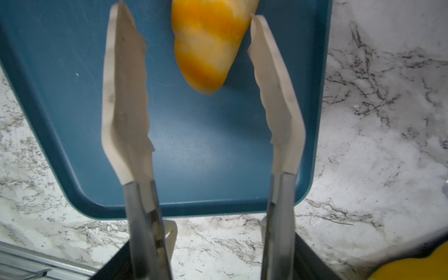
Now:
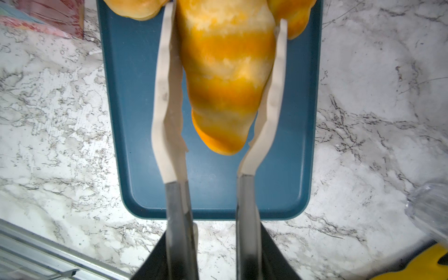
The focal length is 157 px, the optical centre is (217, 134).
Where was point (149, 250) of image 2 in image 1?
[120, 248]
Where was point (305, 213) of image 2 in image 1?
[306, 199]
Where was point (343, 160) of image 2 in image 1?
[363, 128]
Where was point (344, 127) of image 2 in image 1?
[369, 77]
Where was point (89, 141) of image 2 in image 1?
[8, 129]
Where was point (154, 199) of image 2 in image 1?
[111, 195]
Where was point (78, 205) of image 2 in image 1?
[24, 207]
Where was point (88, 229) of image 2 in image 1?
[45, 230]
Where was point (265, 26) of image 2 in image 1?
moved
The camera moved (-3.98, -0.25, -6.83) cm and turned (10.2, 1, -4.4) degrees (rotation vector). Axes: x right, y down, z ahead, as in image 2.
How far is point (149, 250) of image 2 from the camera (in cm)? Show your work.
Match in image 1: (120, 248)
Lens distortion: small, but non-square pixels can throw off triangulation
Estimated depth: about 25.5 cm
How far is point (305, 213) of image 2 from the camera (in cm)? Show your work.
Match in image 1: (306, 199)
Lens distortion: small, but non-square pixels can throw off triangulation
Estimated depth: about 23.1 cm
